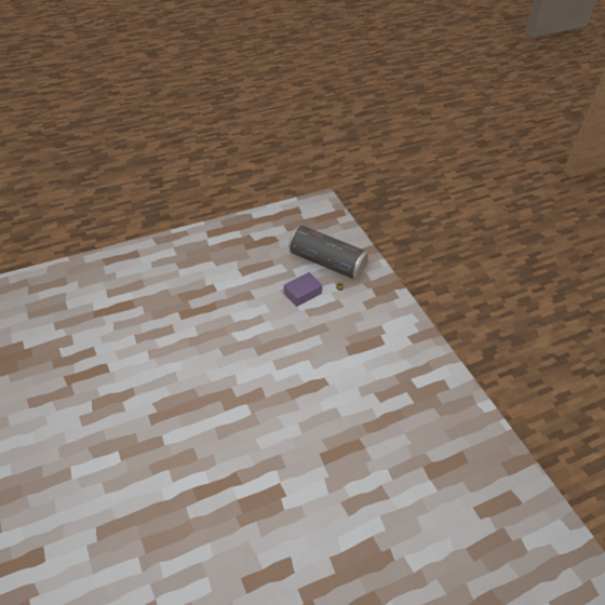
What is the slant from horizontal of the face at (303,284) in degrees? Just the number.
0
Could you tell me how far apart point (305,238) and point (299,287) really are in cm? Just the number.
9.7
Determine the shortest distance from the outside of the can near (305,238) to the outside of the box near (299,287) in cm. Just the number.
3.0
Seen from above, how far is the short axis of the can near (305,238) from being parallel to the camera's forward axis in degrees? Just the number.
30
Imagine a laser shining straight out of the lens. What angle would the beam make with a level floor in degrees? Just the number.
48
